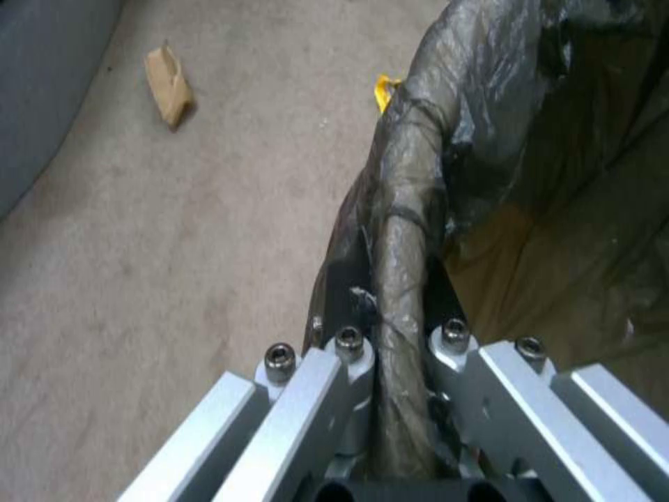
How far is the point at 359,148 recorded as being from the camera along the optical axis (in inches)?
27.68

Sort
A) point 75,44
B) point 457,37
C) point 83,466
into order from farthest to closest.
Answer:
point 75,44, point 83,466, point 457,37

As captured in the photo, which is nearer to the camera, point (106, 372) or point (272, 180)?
point (106, 372)

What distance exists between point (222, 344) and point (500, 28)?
0.465m

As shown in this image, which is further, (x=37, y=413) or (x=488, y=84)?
(x=37, y=413)

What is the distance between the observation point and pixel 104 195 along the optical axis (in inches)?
25.17

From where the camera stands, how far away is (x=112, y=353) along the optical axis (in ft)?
1.614

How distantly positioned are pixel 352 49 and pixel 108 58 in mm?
621

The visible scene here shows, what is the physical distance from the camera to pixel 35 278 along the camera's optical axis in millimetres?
548

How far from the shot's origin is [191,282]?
0.552m

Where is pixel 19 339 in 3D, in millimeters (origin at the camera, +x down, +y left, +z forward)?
(95, 464, 497)

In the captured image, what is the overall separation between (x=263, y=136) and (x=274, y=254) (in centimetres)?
24.1

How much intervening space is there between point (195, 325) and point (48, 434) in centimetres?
20.2

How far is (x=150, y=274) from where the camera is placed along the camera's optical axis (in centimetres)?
55.9

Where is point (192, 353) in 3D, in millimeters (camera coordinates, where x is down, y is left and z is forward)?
(109, 205, 494)

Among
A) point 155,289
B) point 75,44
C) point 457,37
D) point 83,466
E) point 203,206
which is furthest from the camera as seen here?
point 75,44

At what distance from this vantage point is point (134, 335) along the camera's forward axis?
506mm

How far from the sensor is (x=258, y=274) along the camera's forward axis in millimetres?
561

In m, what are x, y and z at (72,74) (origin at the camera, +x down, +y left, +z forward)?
(-0.292, 0.565, 0.728)

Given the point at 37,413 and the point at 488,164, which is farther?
the point at 37,413

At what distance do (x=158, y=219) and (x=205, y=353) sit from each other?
0.237 meters

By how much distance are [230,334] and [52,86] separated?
1.831 ft

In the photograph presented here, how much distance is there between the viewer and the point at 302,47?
34.83 inches
